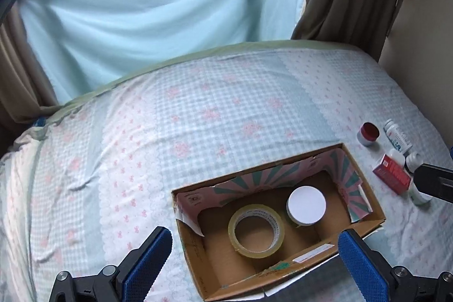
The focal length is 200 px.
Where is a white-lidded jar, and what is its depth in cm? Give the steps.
Position in the image: (306, 205)
Edges: (291, 191), (320, 219)
Apparent size = √((320 − 291)² + (219 − 191)²) = 40 px
Real size ≈ 7.1 cm
Depth = focal length × real size ÷ apparent size = 200 × 7.1 ÷ 40 = 35.5 cm
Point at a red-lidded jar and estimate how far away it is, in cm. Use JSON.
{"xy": [369, 133], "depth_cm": 44.1}
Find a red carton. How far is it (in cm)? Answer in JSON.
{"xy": [392, 171], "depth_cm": 39.5}
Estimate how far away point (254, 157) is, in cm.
42.8
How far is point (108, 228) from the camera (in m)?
0.331
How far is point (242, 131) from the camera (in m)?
0.455
